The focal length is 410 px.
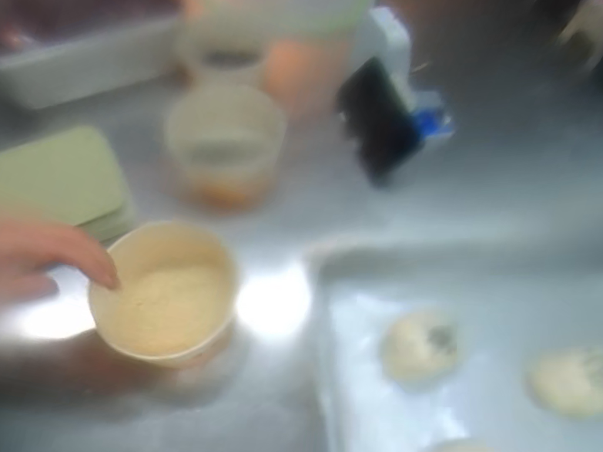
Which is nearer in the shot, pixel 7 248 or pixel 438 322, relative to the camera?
pixel 7 248

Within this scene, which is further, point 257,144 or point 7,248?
point 257,144

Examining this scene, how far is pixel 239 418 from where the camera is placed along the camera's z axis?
0.367 metres

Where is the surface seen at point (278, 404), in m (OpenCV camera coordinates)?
(-0.021, 0.163, 0.372)

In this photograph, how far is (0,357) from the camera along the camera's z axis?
342 mm

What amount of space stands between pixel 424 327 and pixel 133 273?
11.09 inches

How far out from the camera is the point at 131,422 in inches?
13.95

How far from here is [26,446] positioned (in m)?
0.335

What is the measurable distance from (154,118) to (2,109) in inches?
7.29

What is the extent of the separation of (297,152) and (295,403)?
299 mm

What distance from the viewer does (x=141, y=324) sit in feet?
1.278

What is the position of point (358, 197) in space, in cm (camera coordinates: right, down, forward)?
(7.6, -3.8, 54.5)

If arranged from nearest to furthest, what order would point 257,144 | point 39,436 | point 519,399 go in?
1. point 39,436
2. point 519,399
3. point 257,144

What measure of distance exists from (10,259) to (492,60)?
0.919 metres

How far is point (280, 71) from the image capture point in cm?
69.2

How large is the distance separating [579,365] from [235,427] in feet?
1.032

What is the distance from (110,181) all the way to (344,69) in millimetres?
410

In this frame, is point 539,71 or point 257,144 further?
point 539,71

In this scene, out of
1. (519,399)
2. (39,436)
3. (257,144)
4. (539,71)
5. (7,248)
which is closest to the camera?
(7,248)

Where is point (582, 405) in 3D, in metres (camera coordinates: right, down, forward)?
(0.253, 0.162, 0.368)

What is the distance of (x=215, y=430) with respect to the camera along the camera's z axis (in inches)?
14.24

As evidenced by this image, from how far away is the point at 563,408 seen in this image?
374mm

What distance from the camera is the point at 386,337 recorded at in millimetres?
379
